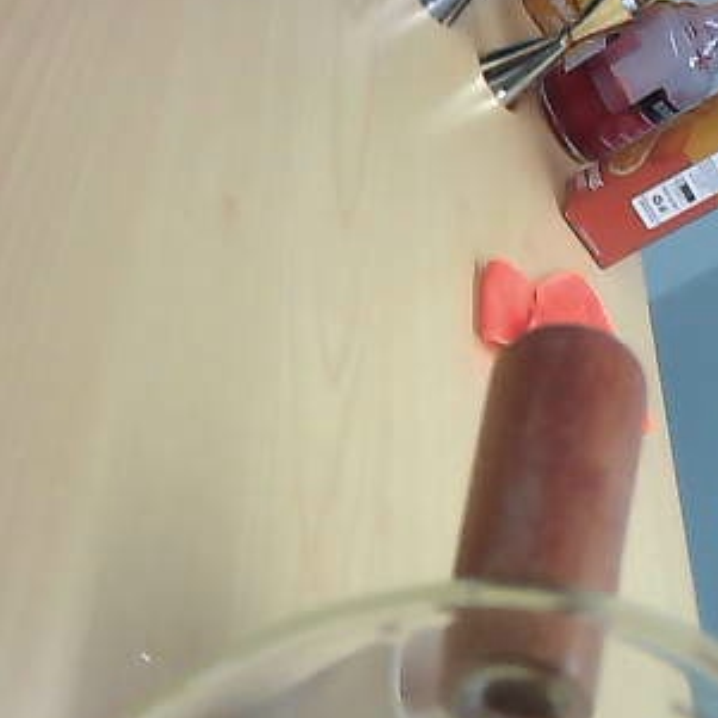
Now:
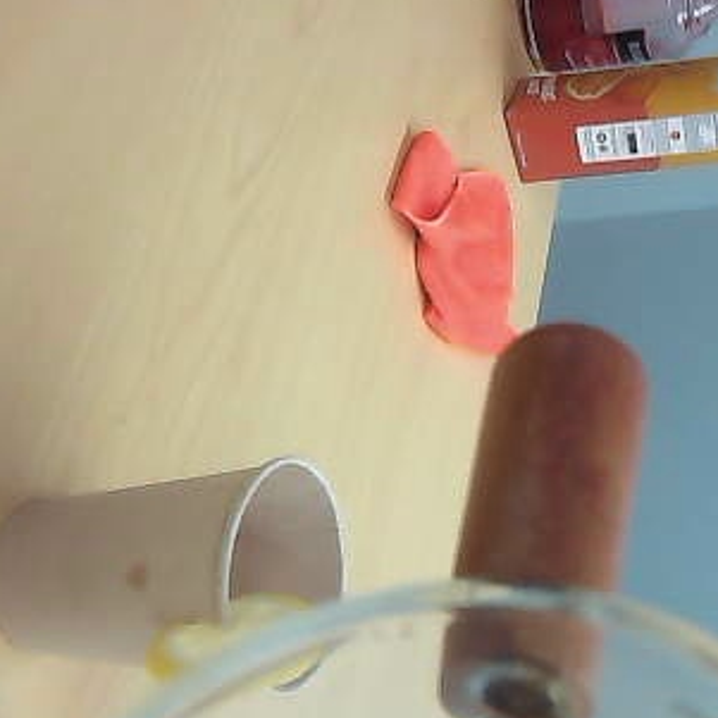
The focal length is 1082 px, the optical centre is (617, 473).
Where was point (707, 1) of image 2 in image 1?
[710, 36]
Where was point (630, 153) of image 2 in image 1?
[689, 202]
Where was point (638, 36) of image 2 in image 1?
[660, 96]
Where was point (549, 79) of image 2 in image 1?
[593, 168]
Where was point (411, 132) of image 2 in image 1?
[479, 266]
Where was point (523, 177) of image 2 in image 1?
[601, 264]
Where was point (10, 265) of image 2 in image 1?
[155, 514]
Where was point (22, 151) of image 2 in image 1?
[135, 415]
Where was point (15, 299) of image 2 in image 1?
[168, 541]
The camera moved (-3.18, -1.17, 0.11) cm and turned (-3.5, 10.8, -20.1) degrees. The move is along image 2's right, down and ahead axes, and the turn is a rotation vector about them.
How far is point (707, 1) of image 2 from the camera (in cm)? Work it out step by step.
In image 1: (710, 36)
Lens distortion: small
Corrected for the turn = (710, 36) rotated by (3.5, -10.8, 20.1) degrees = (668, -12)
Shift in x = 668 − 707 = -39 px
Pixels from centre = 668 − 617 = 51 px
Depth = (focal length × move right − pixels from centre × move ahead) ÷ shift = (1082 × (-3.18) − 51 × 0.11) ÷ (-39) = (-3440.76 − 5.61) ÷ (-39) = -3446.37 ÷ (-39) = 88.4 cm
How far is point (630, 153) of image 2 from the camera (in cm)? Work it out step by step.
In image 1: (689, 202)
Lens distortion: small
Corrected for the turn = (689, 202) rotated by (3.5, -10.8, 20.1) degrees = (590, 139)
Shift in x = 590 − 630 = -40 px
Pixels from centre = 590 − 617 = -27 px
Depth = (focal length × move right − pixels from centre × move ahead) ÷ shift = (1082 × (-3.18) − (-27) × 0.11) ÷ (-40) = (-3440.76 − (-2.97)) ÷ (-40) = -3437.79 ÷ (-40) = 85.9 cm
